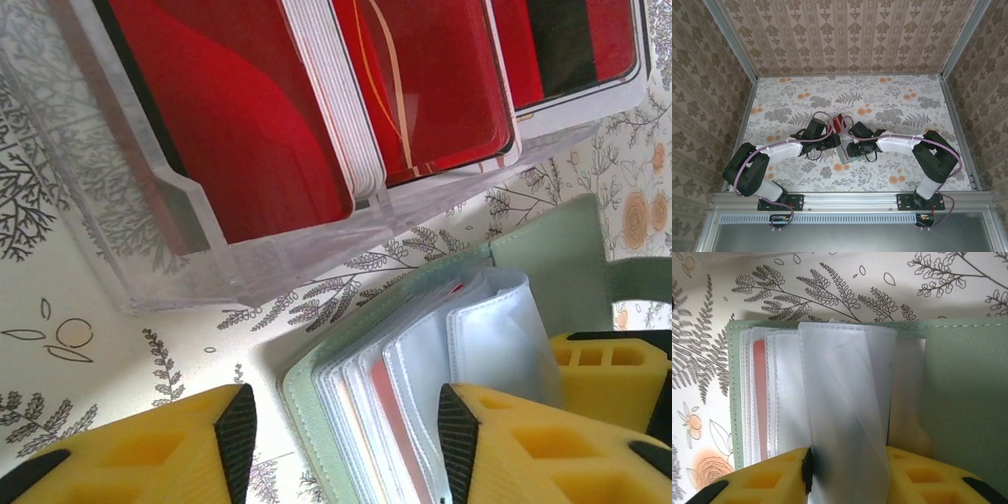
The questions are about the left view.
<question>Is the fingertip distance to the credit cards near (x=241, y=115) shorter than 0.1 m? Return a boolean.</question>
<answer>true</answer>
